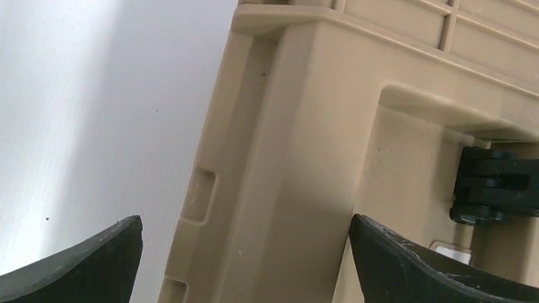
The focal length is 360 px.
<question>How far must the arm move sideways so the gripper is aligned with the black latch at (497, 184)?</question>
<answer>Right 10.1 cm.</answer>
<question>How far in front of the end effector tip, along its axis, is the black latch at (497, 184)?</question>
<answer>0.8 cm.</answer>
